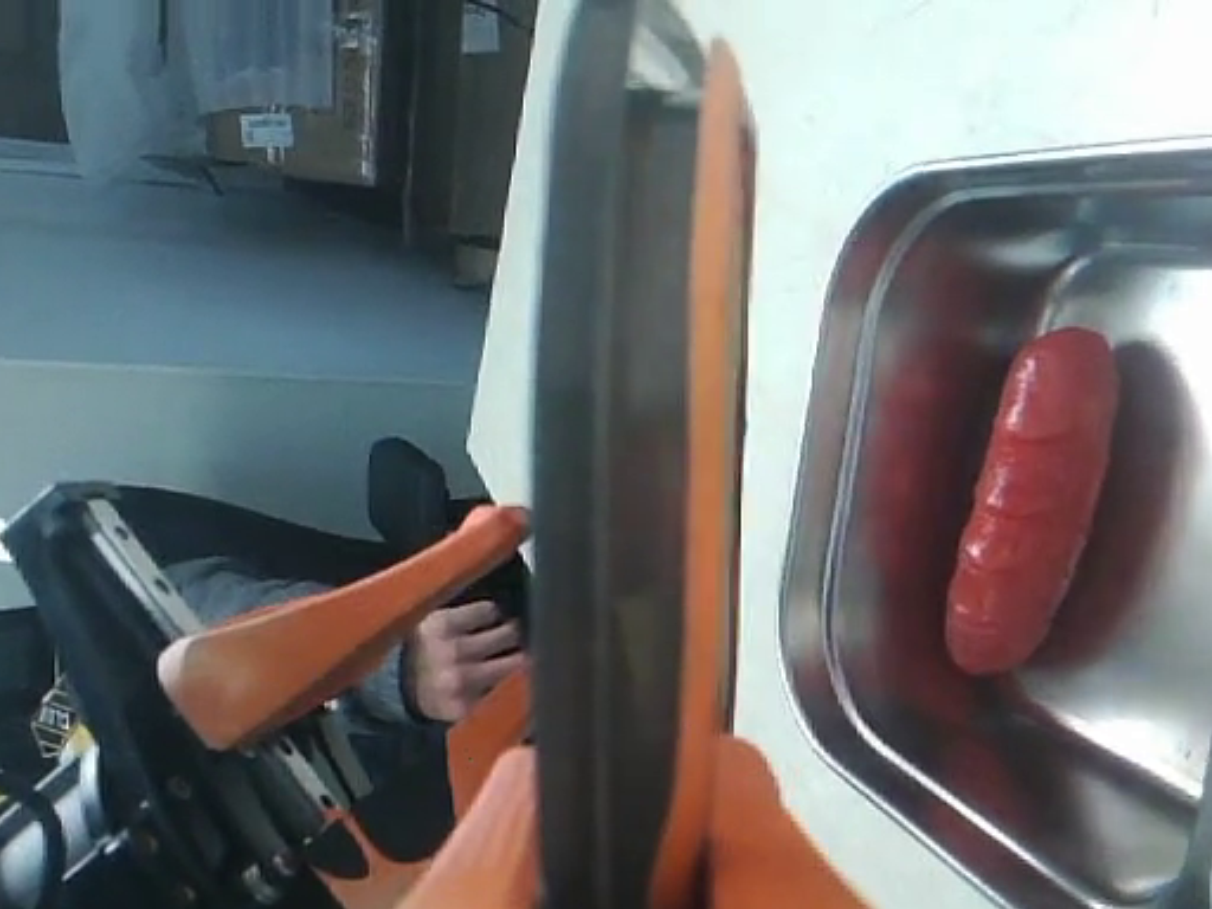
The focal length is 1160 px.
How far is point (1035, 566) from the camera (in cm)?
28.8
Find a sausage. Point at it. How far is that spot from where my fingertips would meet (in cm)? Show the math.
Where the fingertips would meet: at (631, 846), depth ≈ 12.0 cm
Sausage: at (1049, 443), depth ≈ 28.2 cm
Ahead = object depth - fingertip depth = 28.2 - 12.0 = 16.2 cm
Right of the fingertips ≈ 10.3 cm
Down from the fingertips ≈ -5.2 cm
Total distance = sqrt(ahead^2 + right^2 + down^2) = sqrt(16.2^2 + 10.3^2 + (-5.2)^2) = 19.9 cm
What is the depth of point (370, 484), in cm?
129.9
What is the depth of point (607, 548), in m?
0.078
